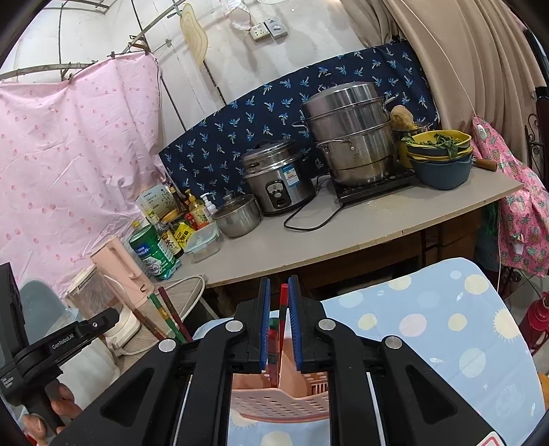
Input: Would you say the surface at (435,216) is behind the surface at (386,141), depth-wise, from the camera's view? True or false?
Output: False
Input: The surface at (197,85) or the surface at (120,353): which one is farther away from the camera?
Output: The surface at (197,85)
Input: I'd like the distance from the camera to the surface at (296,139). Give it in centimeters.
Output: 95.2 cm
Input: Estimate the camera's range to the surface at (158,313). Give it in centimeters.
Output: 51.5 cm
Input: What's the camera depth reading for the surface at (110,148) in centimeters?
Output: 75.7 cm
